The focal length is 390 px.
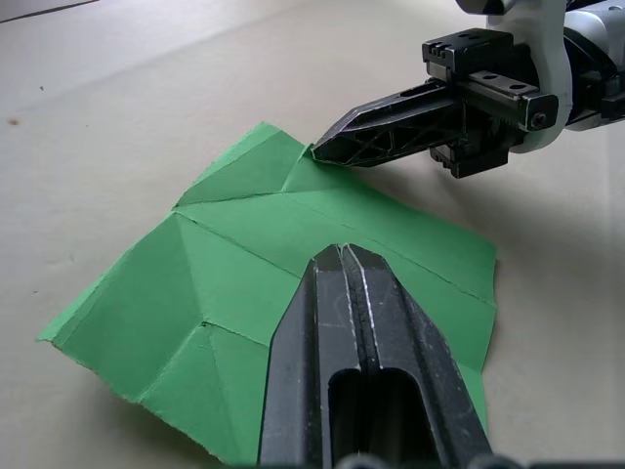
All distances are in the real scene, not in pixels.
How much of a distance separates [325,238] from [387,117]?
0.068 m

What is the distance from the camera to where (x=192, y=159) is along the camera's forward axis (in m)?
0.175

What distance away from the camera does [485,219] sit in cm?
21.9

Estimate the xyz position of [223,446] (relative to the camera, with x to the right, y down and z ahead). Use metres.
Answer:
(-0.026, 0.061, 0.109)

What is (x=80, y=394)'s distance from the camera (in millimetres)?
112

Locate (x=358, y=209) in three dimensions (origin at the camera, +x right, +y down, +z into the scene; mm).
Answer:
(22, -11, 180)

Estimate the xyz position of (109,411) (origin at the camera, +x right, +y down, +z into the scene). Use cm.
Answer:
(-5.9, 5.2, 11.1)

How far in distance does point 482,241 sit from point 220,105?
0.158 m

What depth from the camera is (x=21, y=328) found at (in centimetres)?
11.7

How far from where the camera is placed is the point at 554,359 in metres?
0.173

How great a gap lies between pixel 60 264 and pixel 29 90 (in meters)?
0.099

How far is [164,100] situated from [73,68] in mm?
47

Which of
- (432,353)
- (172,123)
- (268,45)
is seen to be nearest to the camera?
(432,353)

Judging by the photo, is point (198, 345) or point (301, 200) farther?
point (301, 200)

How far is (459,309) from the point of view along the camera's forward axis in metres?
0.168

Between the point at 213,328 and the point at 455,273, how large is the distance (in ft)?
0.365

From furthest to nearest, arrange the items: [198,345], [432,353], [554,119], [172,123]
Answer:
[172,123], [554,119], [198,345], [432,353]

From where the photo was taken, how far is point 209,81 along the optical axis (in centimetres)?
21.6

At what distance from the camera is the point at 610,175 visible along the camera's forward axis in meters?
0.285

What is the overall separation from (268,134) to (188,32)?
105 mm

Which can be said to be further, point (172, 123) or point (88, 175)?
point (172, 123)

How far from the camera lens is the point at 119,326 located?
0.115m

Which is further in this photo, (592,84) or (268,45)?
(268,45)
